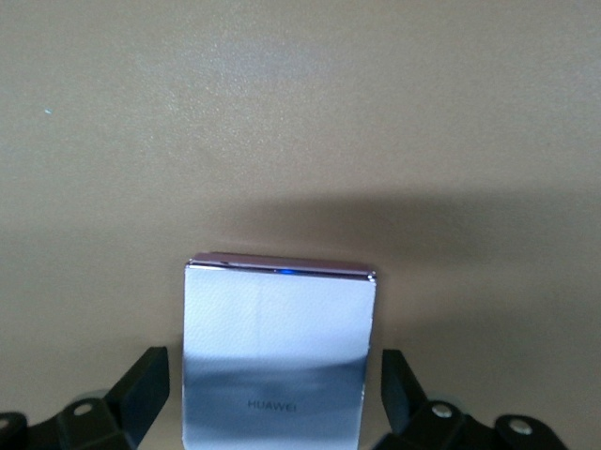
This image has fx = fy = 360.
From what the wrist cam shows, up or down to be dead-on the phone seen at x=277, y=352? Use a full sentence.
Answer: In the wrist camera image, pointing straight at the phone seen at x=277, y=352 requires the gripper to move up.
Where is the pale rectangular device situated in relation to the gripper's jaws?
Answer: Between them.
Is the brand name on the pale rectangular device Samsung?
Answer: No, it reads HUAWEI.
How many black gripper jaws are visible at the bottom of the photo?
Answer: There are two black gripper jaws visible.
